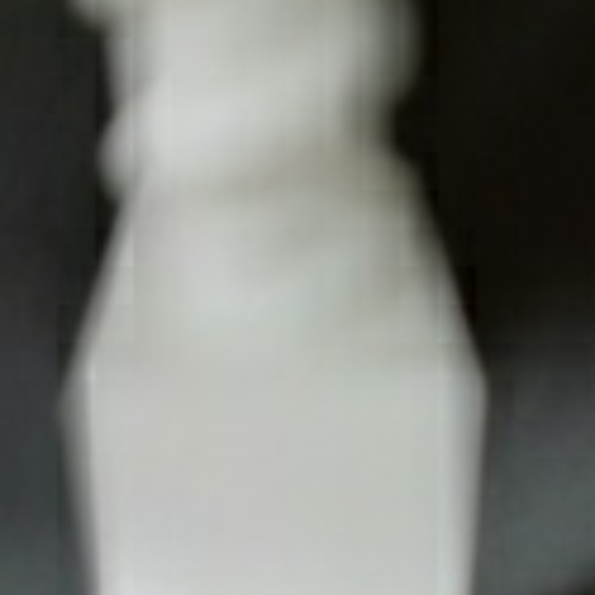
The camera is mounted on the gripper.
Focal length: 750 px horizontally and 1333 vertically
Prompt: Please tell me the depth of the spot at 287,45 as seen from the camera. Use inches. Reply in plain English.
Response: In camera coordinates, the spot at 287,45 has a depth of 2.6 inches.

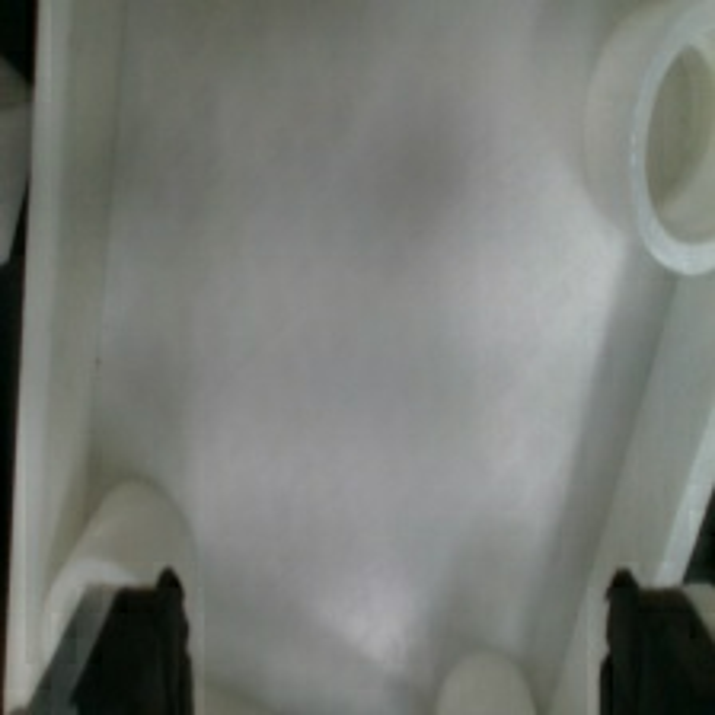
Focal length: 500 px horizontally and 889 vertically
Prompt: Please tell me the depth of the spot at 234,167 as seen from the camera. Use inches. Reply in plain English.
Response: In camera coordinates, the spot at 234,167 has a depth of 5.4 inches.

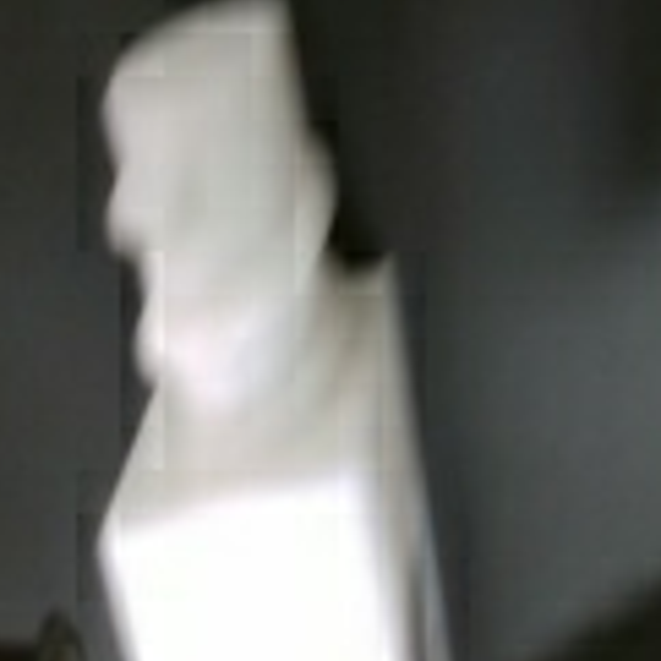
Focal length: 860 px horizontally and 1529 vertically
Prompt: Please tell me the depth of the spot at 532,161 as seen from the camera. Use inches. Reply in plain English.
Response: In camera coordinates, the spot at 532,161 has a depth of 4.3 inches.

